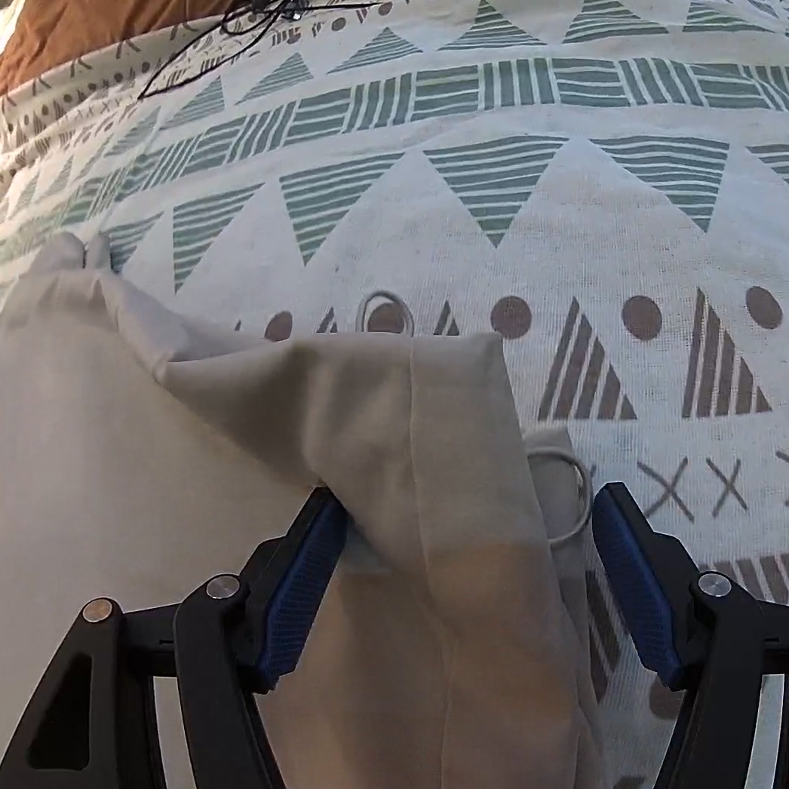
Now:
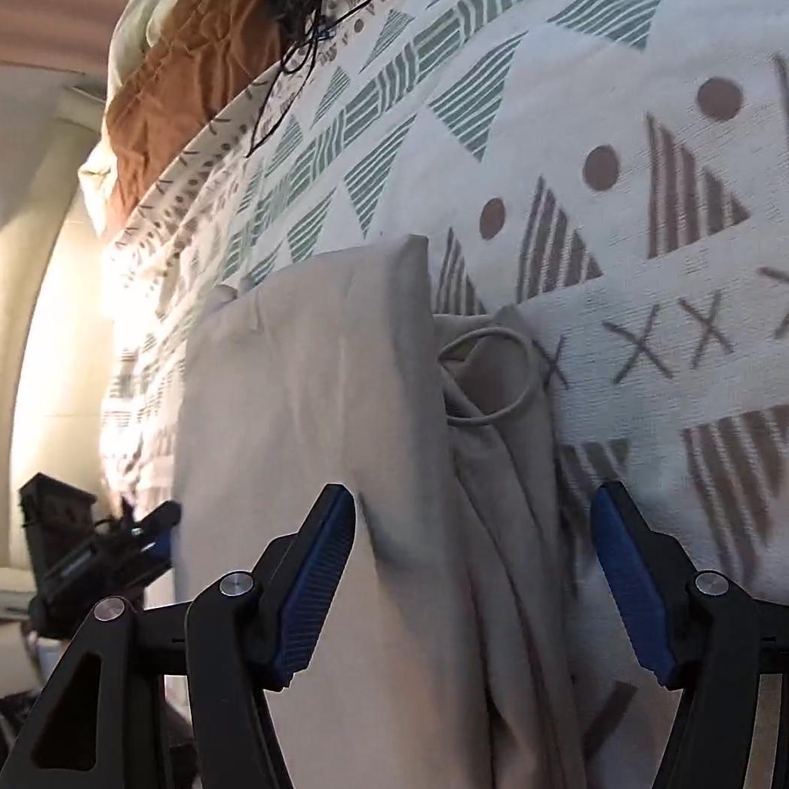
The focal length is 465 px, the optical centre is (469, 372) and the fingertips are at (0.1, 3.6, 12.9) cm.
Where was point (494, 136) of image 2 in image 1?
[519, 229]
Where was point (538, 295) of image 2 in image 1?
[569, 419]
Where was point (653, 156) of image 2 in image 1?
[697, 329]
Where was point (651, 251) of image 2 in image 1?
[685, 412]
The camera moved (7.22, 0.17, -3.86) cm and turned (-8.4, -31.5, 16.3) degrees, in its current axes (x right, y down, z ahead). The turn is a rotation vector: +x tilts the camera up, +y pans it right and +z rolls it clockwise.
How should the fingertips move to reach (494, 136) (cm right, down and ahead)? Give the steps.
Match in image 1: (519, 229)
Lens distortion: significant, but it mostly cancels in the depth
With the camera's turn undone = (519, 229) rotated by (8.4, 31.5, -16.3) degrees = (764, 51)
Parallax in x = 764 − 494 = 270 px
Pixels from centre = 764 − 469 = 295 px
Depth = (focal length × move right − pixels from centre × move ahead) / parallax = (465 × 7.22 − 295 × (-3.86)) / 270 = (3357.3 − (-1138.7)) / 270 = 4496 / 270 = 16.7 cm
Right of the camera ≈ 1.0 cm
Down from the camera ≈ -9.4 cm
From the fingertips = (right, down, depth) − fingertips = (1.0, -9.4, 16.7) − (0.1, 3.6, 12.9) = (0.9, -13.0, 3.8) cm
If I closed now, would that point be between the fingertips? no
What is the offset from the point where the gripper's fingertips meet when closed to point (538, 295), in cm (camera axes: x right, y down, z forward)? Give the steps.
Match in image 1: (569, 419)
Lens distortion: small
With the camera's turn undone = (569, 419) rotated by (8.4, 31.5, -16.3) degrees = (911, 267)
Parallax in x = 911 − 538 = 373 px
Pixels from centre = 911 − 469 = 442 px
Depth = (focal length × move right − pixels from centre × move ahead) / parallax = (465 × 7.22 − 442 × (-3.86)) / 373 = (3357.3 − (-1706.12)) / 373 = 5063.42 / 373 = 13.6 cm
Right of the camera = (x − centre x) × depth / focal length = (538 − 469) × 13.6 / 465 = 2.0 cm
Down from the camera = (y − centre y) × depth / focal length = (295 − 372) × 13.6 / 465 = -2.3 cm
From the fingertips = (right, down, depth) − fingertips = (2.0, -2.3, 13.6) − (0.1, 3.6, 12.9) = (1.9, -5.9, 0.7) cm
If I closed now, would that point be between the fingertips? no
